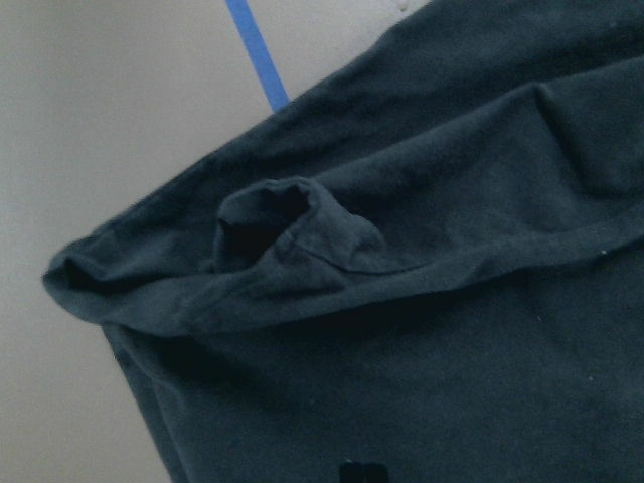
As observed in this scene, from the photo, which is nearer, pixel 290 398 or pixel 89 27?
pixel 290 398

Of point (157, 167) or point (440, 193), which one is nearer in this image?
point (440, 193)

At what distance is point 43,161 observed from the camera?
256 mm

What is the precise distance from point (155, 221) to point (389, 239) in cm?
11.4

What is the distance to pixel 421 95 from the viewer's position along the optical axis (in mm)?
217

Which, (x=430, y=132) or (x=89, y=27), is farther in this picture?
(x=89, y=27)

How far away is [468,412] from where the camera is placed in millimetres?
204

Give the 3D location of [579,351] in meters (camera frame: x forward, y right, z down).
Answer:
(0.205, 0.113, 0.049)

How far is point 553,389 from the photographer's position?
0.20 meters

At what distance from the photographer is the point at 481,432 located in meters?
0.20

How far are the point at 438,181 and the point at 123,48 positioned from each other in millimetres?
183

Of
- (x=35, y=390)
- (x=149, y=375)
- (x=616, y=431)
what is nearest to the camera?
(x=616, y=431)

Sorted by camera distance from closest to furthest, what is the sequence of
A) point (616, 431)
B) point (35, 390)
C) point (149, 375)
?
point (616, 431) < point (149, 375) < point (35, 390)

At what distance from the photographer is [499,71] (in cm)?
21.2

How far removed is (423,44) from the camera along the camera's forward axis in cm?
21.8

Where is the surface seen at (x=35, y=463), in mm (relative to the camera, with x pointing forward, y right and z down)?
(247, -154, 120)

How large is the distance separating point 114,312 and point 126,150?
0.09 meters

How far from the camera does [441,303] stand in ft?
0.70

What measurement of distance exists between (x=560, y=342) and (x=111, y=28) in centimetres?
27.8

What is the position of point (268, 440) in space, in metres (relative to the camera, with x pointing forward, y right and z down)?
(0.214, -0.025, 0.092)

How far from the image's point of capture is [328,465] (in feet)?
0.69

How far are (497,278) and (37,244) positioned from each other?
23.9cm

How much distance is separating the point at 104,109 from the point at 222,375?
0.16 meters
